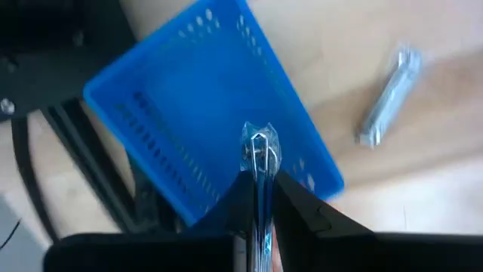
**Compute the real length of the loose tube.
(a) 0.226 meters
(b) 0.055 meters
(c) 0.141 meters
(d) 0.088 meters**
d

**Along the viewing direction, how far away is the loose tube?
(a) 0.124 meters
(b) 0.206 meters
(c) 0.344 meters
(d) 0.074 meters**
b

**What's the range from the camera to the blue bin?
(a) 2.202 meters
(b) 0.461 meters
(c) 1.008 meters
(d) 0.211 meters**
d

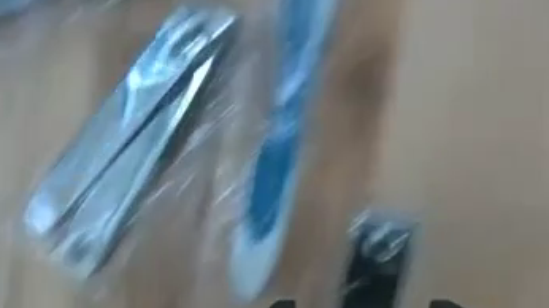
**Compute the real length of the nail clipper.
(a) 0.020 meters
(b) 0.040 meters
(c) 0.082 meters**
c

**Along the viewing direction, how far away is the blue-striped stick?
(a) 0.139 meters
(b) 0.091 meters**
a

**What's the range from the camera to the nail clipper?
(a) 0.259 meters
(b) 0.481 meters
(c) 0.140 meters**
c

